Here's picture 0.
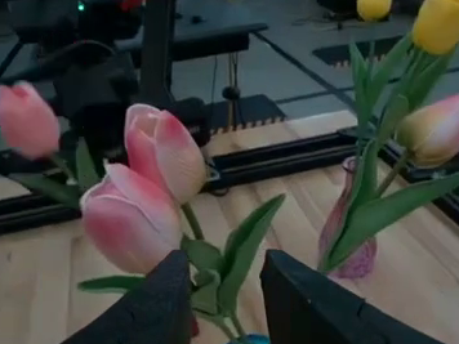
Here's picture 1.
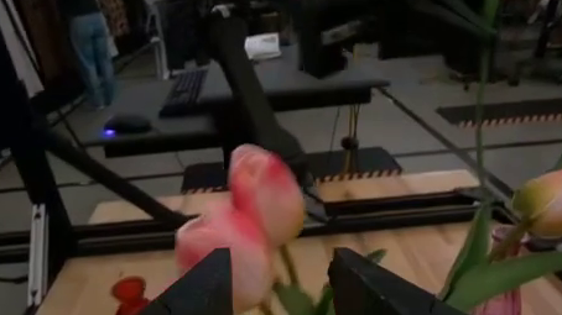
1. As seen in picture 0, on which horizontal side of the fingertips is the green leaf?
Left
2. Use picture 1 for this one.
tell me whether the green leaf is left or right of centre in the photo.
Right
